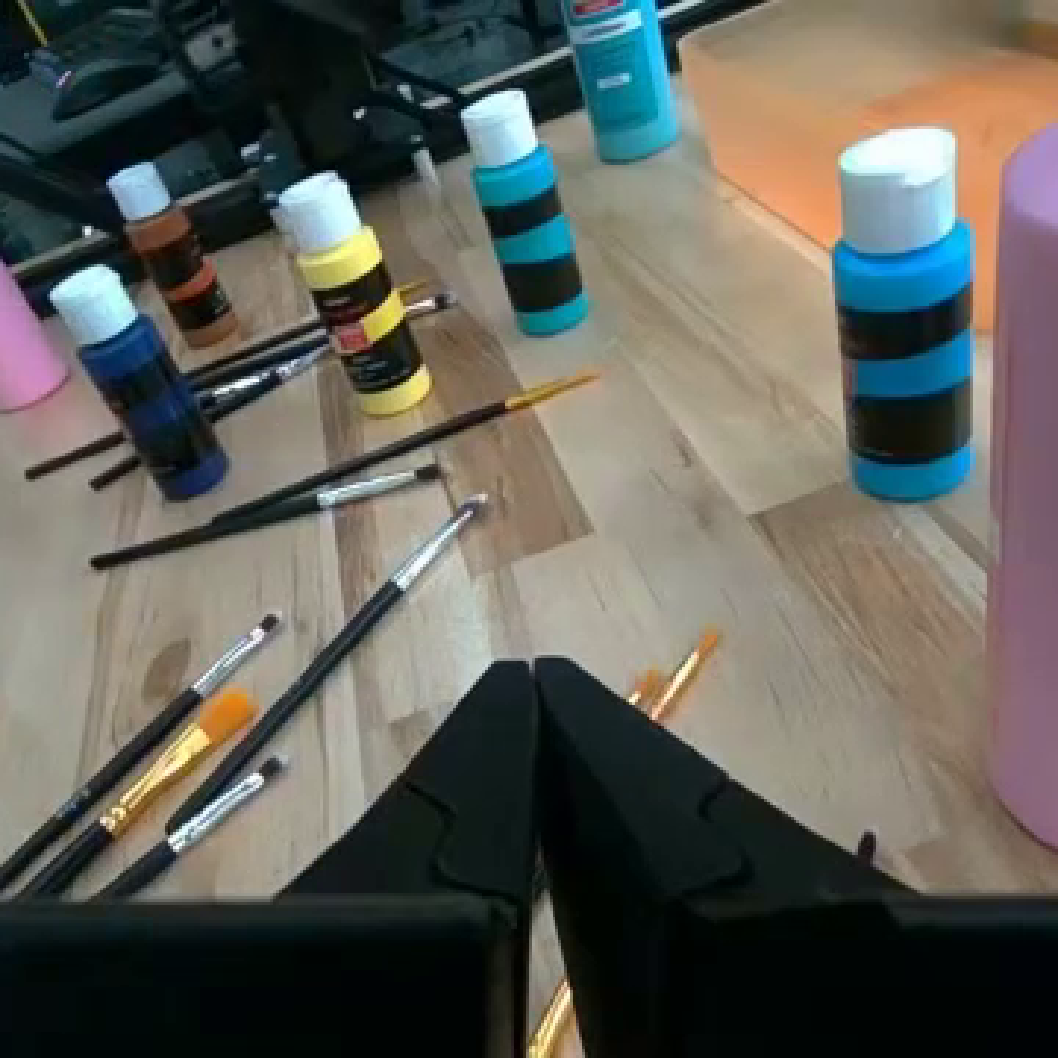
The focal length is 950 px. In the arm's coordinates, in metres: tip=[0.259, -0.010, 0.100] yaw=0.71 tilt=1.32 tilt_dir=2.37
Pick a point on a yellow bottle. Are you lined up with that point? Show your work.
Yellow bottle: pixel (339, 251)
Spot straight below the gripper: below the picture
Gap right in the picture ~ -0.069 m
Gap up in the picture ~ 0.281 m
Picture right, in the arm's axes = (cos(yaw), sin(yaw)) = (cos(0.71), sin(0.71)) = (0.758, 0.652)
Picture up, in the arm's axes = (-sin(yaw), cos(yaw)) = (-0.652, 0.758)
Move = gap right * picture right + gap up * picture up = -0.069 * (0.758, 0.652) + 0.281 * (-0.652, 0.758) = (-0.236, 0.168) m
Target = tip + move = (0.259, -0.010) + (-0.236, 0.168) = (0.023, 0.158) m
Distance to move = sqrt((-0.236)**2 + 0.168**2) = 0.290 m
Lined up (within 0.02 m)? 0.290 >= 0.02, so no
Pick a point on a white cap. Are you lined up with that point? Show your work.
White cap: pixel (900, 163)
Spot straight below the gripper: below the picture
Gap right in the picture ~ 0.096 m
Gap up in the picture ~ 0.160 m
Picture right, in the arm's axes = (cos(yaw), sin(yaw)) = (cos(0.71), sin(0.71)) = (0.758, 0.652)
Picture up, in the arm's axes = (-sin(yaw), cos(yaw)) = (-0.652, 0.758)
Move = gap right * picture right + gap up * picture up = 0.096 * (0.758, 0.652) + 0.160 * (-0.652, 0.758) = (-0.032, 0.184) m
Target = tip + move = (0.259, -0.010) + (-0.032, 0.184) = (0.227, 0.174) m
Distance to move = sqrt((-0.032)**2 + 0.184**2) = 0.187 m
Lined up (within 0.02 m)? 0.187 >= 0.02, so no
